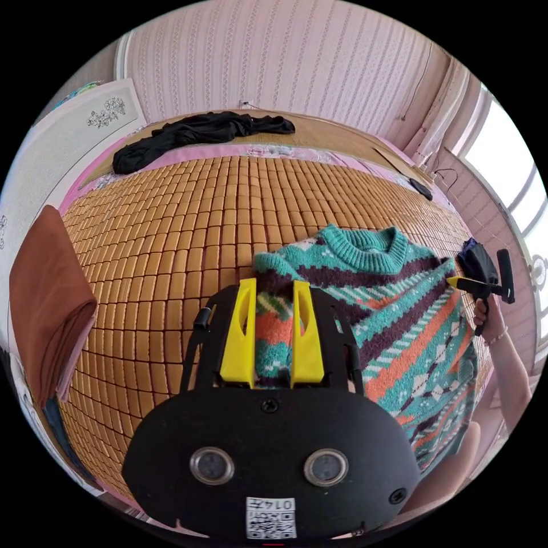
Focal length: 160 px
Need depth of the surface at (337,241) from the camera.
10.3 inches

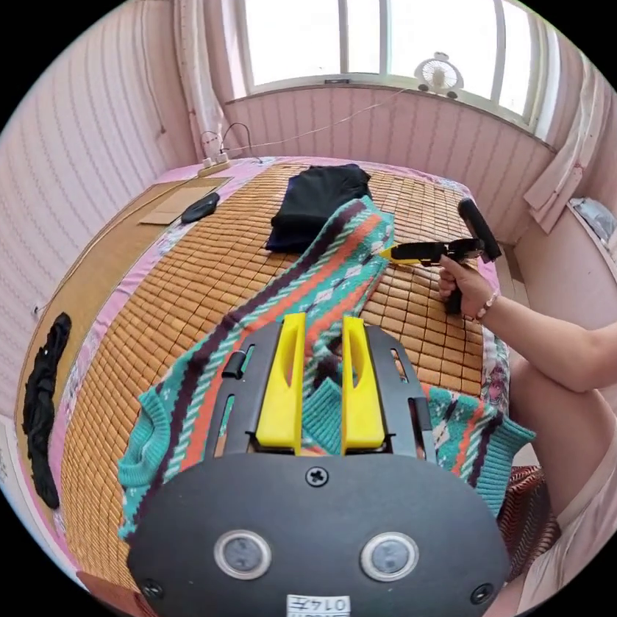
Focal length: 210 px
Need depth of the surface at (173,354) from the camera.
16.2 inches

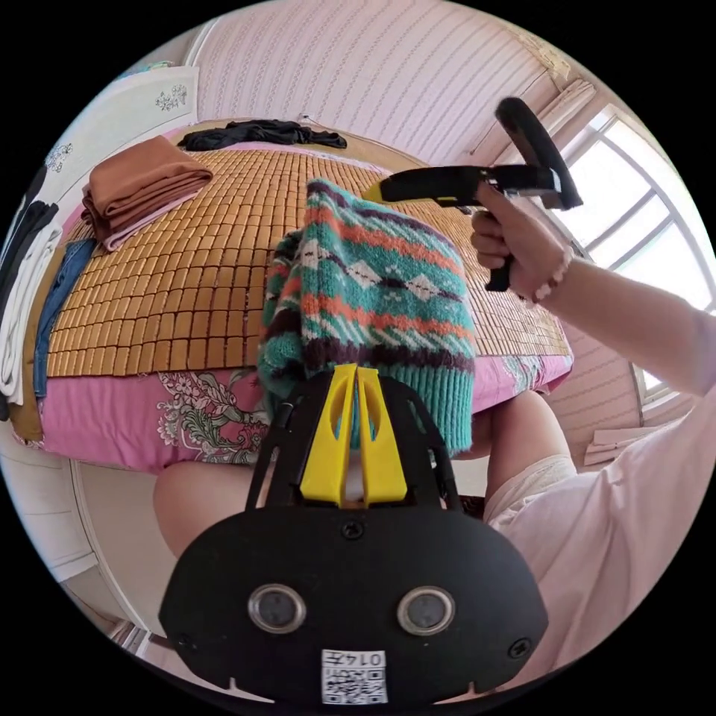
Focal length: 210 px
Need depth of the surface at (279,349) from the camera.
7.1 inches

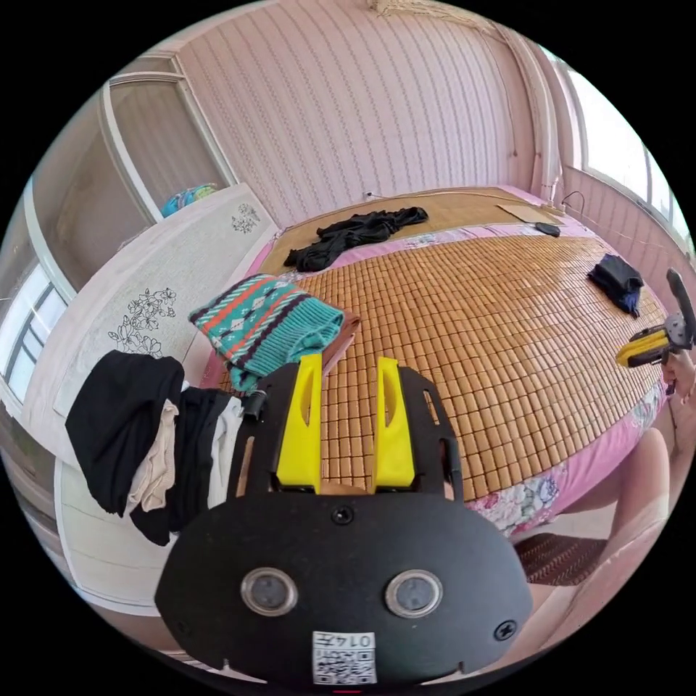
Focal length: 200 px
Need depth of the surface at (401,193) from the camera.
61.6 inches

